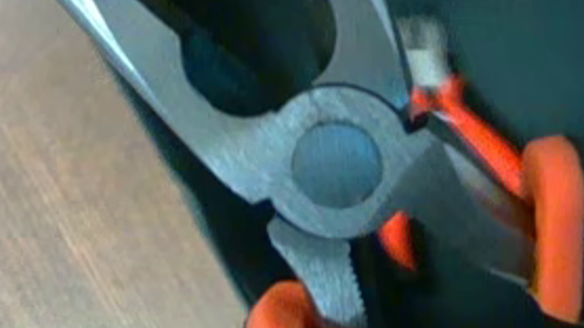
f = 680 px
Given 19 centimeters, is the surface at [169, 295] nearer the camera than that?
no

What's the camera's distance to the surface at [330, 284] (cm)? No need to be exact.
8

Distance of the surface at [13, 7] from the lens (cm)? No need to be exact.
30

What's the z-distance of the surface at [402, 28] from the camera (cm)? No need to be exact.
29

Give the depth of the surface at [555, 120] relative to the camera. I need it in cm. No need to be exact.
29

